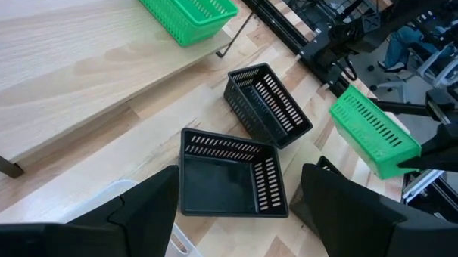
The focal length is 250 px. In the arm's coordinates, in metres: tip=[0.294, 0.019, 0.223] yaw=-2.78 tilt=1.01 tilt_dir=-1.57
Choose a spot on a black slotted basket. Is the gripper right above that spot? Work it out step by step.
Black slotted basket: at (299, 206)
Going straight down, the gripper lands at: (130, 243)
Offset right in the image ~ 0.248 m
Offset up in the image ~ 0.069 m
Image right, in the arm's axes = (cos(yaw), sin(yaw)) = (cos(-2.78), sin(-2.78)) = (-0.935, -0.354)
Image up, in the arm's axes = (-sin(yaw), cos(yaw)) = (0.354, -0.935)
Move = offset right * image right + offset up * image up = 0.248 * (-0.935, -0.354) + 0.069 * (0.354, -0.935) = (-0.207, -0.152) m
Target = tip + move = (0.294, 0.019) + (-0.207, -0.152) = (0.087, -0.133) m
Distance to move = sqrt((-0.207)**2 + (-0.152)**2) = 0.257 m
Lined up (within 0.02 m)? 0.257 >= 0.02, so no
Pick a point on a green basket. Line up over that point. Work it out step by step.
Green basket: at (384, 146)
Going straight down, the gripper lands at: (130, 243)
Offset right in the image ~ 0.323 m
Offset up in the image ~ 0.140 m
Image right, in the arm's axes = (cos(yaw), sin(yaw)) = (cos(-2.78), sin(-2.78)) = (-0.935, -0.354)
Image up, in the arm's axes = (-sin(yaw), cos(yaw)) = (0.354, -0.935)
Move = offset right * image right + offset up * image up = 0.323 * (-0.935, -0.354) + 0.140 * (0.354, -0.935) = (-0.252, -0.245) m
Target = tip + move = (0.294, 0.019) + (-0.252, -0.245) = (0.042, -0.226) m
Distance to move = sqrt((-0.252)**2 + (-0.245)**2) = 0.351 m
Lined up to begin with (within 0.02 m)? 0.351 >= 0.02, so no
